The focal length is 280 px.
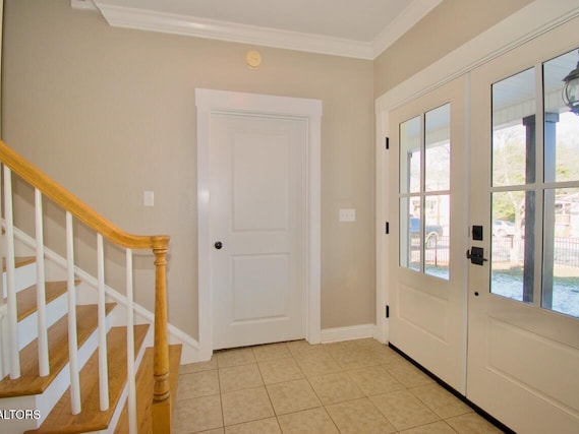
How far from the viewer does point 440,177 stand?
6.42ft

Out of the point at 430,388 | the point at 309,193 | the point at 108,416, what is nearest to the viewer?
the point at 108,416

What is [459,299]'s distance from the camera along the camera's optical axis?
1811mm

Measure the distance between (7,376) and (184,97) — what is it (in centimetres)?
195

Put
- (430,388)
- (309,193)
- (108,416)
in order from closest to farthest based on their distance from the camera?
(108,416), (430,388), (309,193)

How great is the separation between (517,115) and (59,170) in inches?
113

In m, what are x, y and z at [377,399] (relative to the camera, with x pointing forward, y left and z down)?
(1.78, -0.55, 1.16)

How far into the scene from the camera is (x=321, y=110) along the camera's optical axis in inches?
95.2

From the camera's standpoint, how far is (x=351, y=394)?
1.82 metres

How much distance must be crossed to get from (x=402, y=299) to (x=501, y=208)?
1.08m

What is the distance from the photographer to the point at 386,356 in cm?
232

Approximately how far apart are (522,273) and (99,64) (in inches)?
118

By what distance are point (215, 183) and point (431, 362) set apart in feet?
6.93

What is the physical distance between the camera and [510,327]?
60.2 inches

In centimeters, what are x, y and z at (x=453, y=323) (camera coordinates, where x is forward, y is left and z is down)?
(186, -106, 70)

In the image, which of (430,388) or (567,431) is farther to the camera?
(430,388)

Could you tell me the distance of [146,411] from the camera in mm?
1405

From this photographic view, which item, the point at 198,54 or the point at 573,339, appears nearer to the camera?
the point at 573,339

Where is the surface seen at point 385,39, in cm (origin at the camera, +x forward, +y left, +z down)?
(237, -80, -150)

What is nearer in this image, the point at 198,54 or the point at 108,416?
the point at 108,416

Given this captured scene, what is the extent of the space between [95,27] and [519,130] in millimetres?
2818

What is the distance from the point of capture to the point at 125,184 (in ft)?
6.63

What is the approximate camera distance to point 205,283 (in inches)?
84.9
